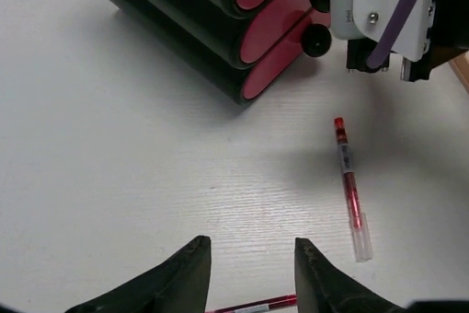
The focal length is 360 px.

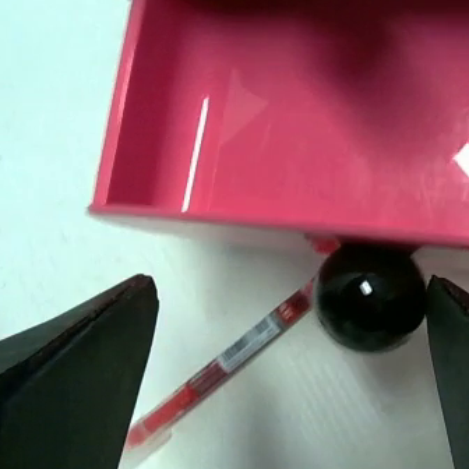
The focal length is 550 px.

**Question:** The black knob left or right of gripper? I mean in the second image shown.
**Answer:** right

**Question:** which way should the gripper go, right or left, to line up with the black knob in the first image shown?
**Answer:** right

